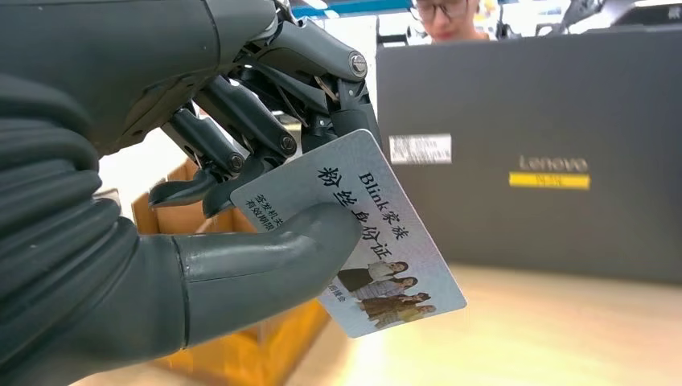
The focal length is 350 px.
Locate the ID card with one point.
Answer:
[406, 261]

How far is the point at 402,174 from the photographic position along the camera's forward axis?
0.390 m
